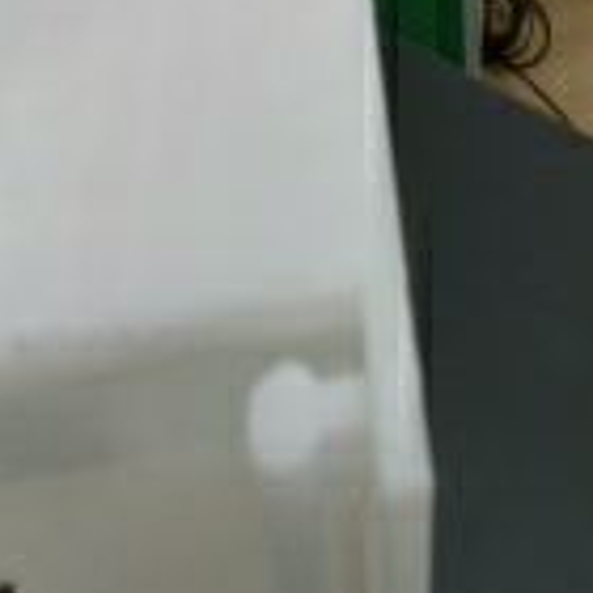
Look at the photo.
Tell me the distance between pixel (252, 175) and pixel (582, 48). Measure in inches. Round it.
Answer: 70
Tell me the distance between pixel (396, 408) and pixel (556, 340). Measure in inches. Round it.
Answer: 8
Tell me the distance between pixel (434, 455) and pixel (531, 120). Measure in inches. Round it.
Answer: 4
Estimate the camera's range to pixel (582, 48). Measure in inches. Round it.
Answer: 65
